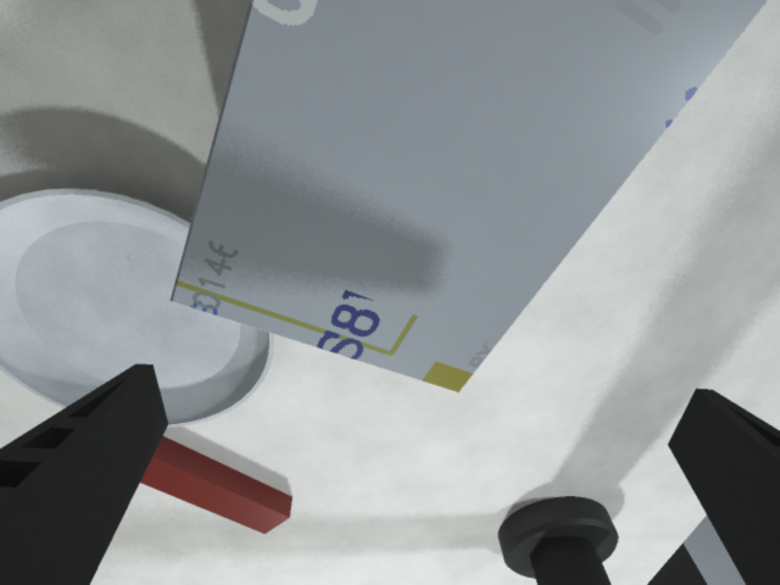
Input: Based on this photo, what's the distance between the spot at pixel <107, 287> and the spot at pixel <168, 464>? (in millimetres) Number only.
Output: 120
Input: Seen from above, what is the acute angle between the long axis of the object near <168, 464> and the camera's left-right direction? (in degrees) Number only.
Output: 46
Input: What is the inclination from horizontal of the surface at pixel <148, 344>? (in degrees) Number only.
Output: 0
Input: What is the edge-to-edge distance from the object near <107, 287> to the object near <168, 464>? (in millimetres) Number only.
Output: 14
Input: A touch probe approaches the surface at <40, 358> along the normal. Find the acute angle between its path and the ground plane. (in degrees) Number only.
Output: 67
